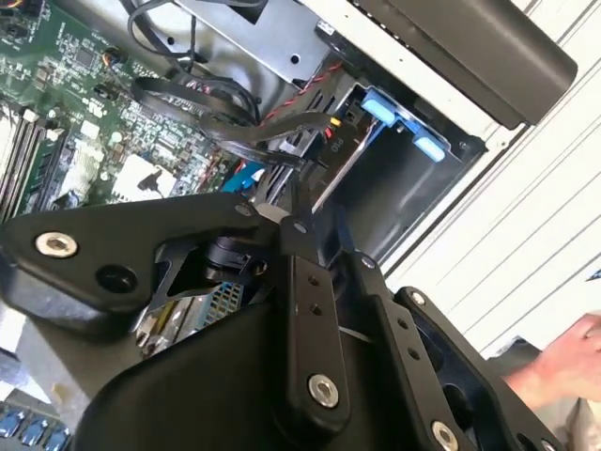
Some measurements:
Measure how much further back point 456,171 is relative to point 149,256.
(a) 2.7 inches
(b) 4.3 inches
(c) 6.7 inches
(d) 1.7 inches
b
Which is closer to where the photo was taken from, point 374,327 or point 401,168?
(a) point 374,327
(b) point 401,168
a
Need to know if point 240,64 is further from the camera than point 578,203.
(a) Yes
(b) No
b
